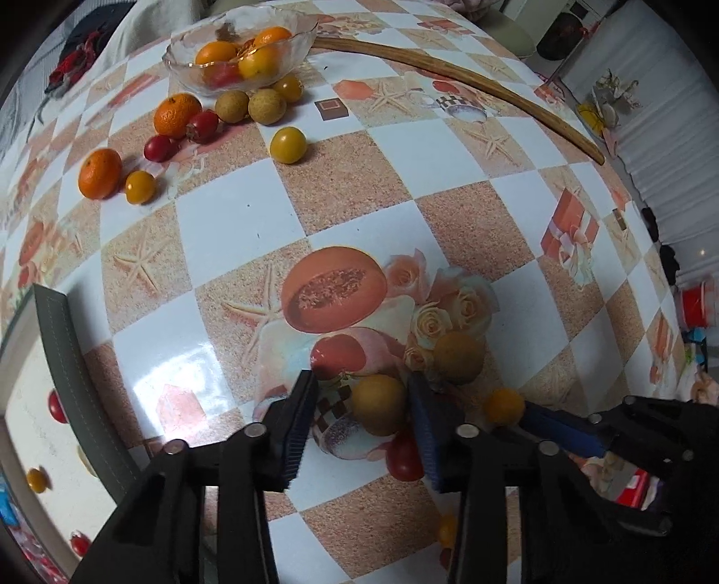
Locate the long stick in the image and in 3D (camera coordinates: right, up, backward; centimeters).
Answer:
(494, 90), at (13.2, 21.5, -18.9)

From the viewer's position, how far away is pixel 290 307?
13.2cm

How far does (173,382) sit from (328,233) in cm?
11.5

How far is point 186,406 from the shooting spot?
11.5cm

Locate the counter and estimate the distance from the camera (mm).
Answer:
(234, 215), 137 mm

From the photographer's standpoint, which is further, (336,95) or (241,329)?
(336,95)

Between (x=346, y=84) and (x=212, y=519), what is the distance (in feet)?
1.027

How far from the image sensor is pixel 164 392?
0.114 m

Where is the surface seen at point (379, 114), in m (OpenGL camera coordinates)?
(0.013, 0.139, -0.166)

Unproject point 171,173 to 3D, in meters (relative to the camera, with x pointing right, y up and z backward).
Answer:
(-0.127, 0.089, -0.137)

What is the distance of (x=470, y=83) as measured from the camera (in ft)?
0.625

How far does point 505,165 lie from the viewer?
175 millimetres

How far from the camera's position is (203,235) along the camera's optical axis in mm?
133

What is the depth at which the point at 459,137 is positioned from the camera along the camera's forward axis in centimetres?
17.3

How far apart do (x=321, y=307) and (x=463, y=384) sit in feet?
0.259

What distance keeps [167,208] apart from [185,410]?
4.68 inches

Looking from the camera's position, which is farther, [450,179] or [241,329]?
[450,179]

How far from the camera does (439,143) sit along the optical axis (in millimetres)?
168

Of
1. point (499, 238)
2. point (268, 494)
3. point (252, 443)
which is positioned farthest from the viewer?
point (499, 238)

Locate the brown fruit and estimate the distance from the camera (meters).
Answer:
(380, 404), 0.114 meters

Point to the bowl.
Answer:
[305, 33]
